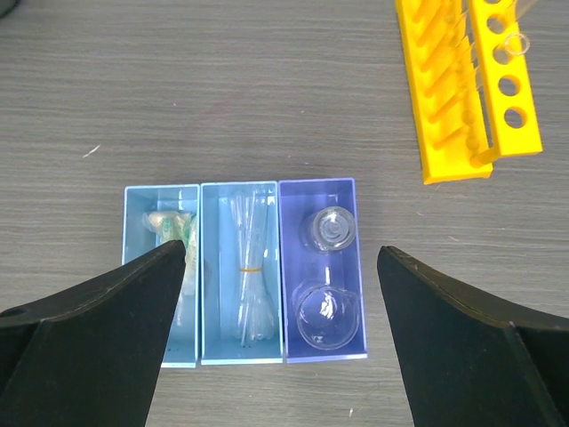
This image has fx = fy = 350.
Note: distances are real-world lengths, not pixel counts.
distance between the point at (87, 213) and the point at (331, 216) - 28.6 centimetres
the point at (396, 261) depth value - 12.7 centimetres
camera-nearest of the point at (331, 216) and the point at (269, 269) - the point at (331, 216)
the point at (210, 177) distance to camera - 40.8 centimetres
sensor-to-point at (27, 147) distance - 41.2 centimetres
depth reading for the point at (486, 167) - 39.3 centimetres
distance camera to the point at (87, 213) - 40.2 centimetres
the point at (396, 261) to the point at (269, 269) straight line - 26.5 centimetres
